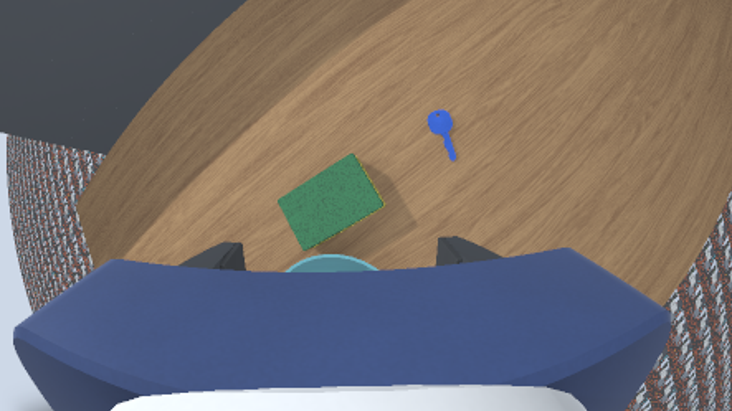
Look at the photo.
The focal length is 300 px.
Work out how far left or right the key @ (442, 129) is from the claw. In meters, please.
0.108 m right
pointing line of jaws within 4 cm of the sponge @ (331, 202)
yes
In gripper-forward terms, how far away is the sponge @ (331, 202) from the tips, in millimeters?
173 mm
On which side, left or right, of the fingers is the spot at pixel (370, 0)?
right
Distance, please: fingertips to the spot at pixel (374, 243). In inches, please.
7.7 in
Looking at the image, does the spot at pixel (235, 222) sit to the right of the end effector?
no
